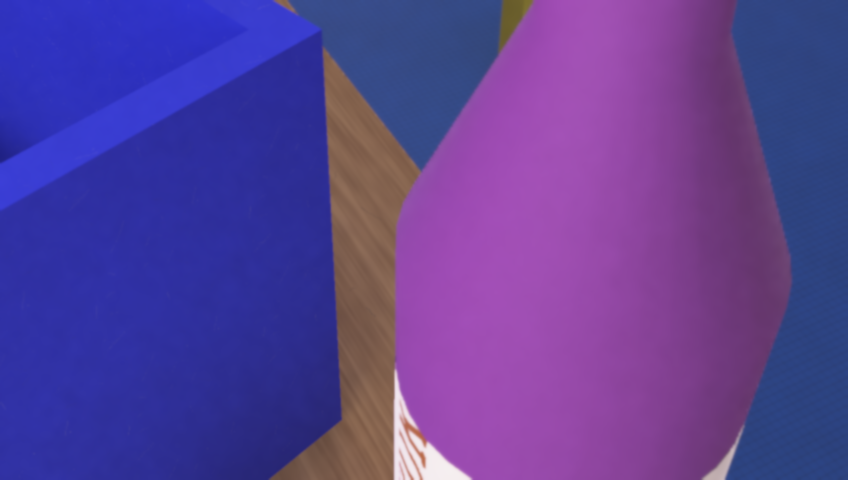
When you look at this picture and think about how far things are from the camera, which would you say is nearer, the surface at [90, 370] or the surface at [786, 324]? the surface at [90, 370]
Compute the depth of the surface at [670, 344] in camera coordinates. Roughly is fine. approximately 194 mm
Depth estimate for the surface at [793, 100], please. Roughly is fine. approximately 1747 mm
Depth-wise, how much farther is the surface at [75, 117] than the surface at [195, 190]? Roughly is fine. approximately 118 mm
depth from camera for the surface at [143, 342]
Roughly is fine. approximately 310 mm
